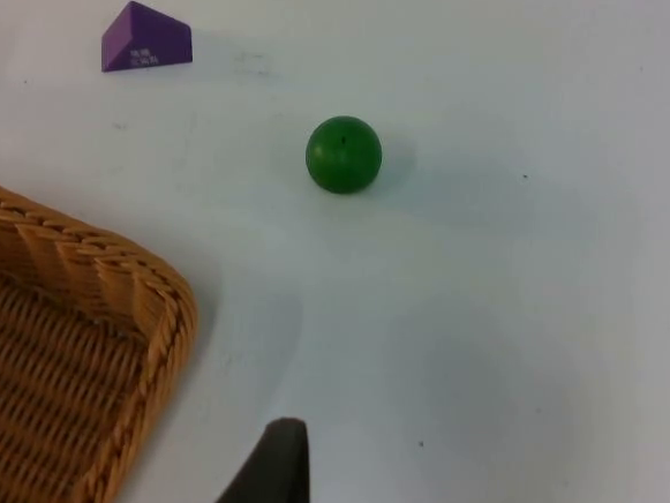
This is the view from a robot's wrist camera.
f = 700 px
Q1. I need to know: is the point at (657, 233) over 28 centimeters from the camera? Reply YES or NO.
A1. YES

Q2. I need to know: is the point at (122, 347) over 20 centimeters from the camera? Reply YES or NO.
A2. YES

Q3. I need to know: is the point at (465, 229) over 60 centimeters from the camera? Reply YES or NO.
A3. NO

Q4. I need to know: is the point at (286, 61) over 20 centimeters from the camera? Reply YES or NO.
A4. YES

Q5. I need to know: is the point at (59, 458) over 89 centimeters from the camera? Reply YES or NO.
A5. NO

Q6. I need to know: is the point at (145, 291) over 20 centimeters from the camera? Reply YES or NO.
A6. YES

